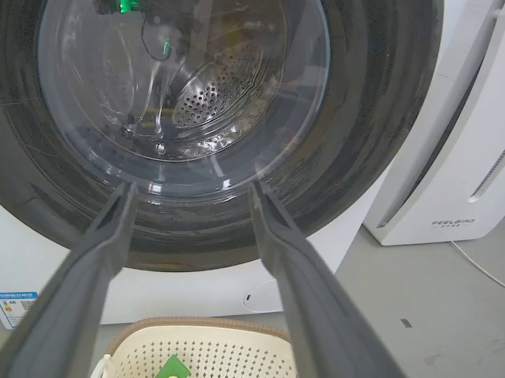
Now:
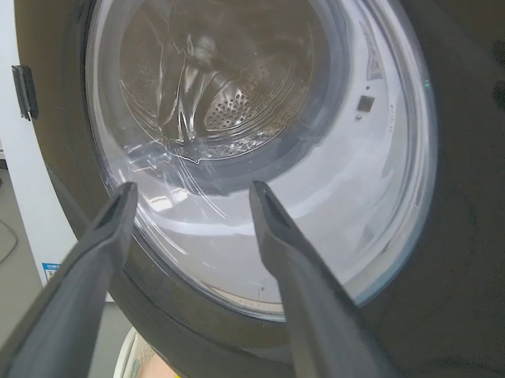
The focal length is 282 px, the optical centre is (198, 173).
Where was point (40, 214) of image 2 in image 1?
out of view
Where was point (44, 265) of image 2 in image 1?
out of view
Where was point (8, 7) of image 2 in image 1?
out of view
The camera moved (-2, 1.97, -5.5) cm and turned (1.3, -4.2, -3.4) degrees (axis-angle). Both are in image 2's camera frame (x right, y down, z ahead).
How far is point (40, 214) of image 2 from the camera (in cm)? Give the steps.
In image 1: out of view, so can't triangulate
Depth ≈ 46.1 cm
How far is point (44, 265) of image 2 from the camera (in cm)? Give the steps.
In image 1: out of view, so can't triangulate
Depth ≈ 52.6 cm
